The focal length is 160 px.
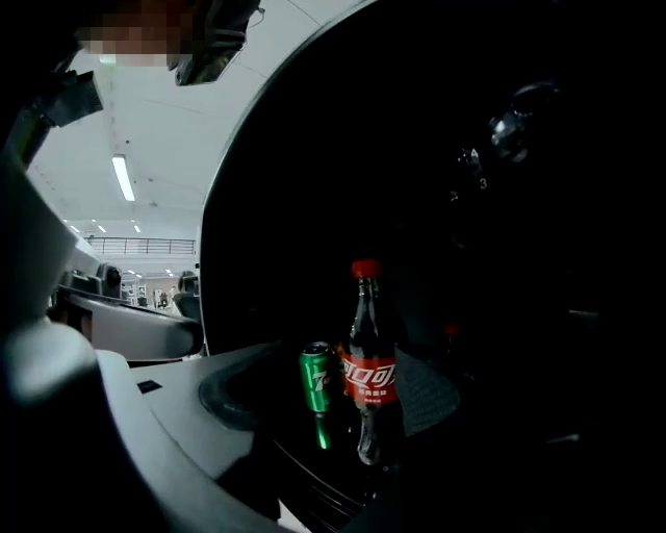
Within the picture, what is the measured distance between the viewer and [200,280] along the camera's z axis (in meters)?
0.18

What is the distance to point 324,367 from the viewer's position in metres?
0.22
